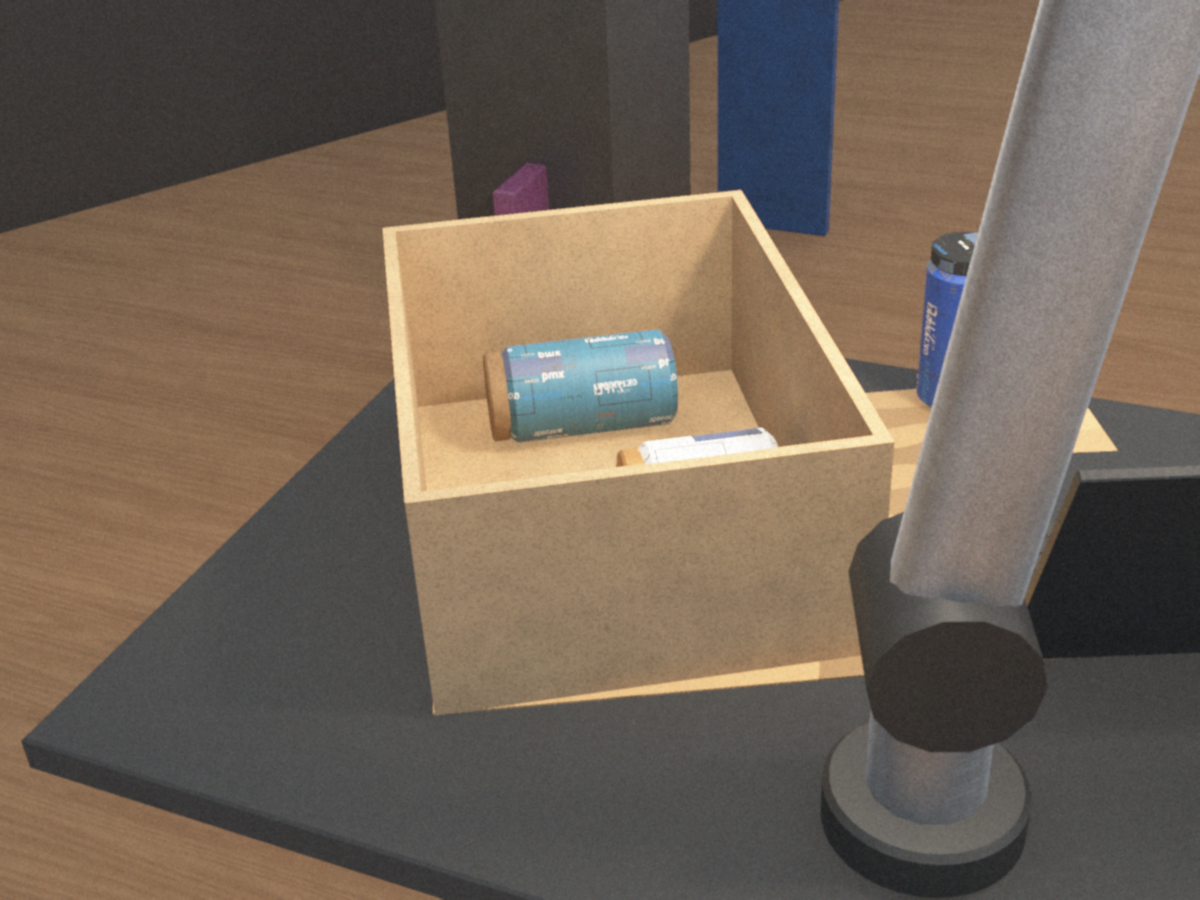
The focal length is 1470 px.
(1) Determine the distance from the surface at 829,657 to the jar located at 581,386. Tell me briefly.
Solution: Somewhere around 32.1 cm.
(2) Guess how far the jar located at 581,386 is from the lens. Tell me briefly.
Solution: Looks like 118.5 cm.
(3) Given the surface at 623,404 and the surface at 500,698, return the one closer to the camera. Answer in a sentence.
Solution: The surface at 500,698 is closest.
